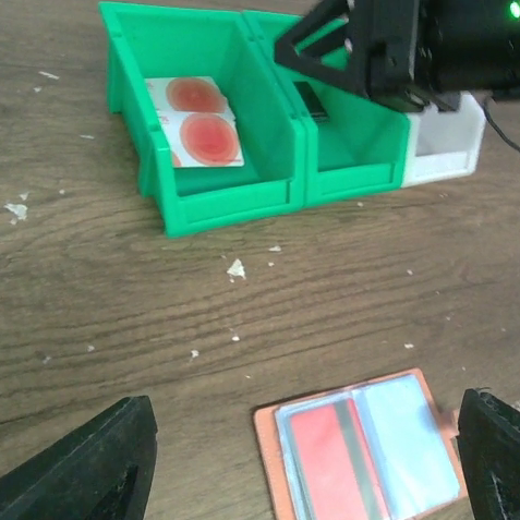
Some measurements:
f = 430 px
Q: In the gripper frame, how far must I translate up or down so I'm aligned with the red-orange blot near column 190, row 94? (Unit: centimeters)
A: 4.9cm up
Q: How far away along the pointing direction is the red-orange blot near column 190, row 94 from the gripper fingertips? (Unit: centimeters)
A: 35.0cm
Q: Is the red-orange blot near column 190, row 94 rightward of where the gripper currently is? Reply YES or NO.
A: NO
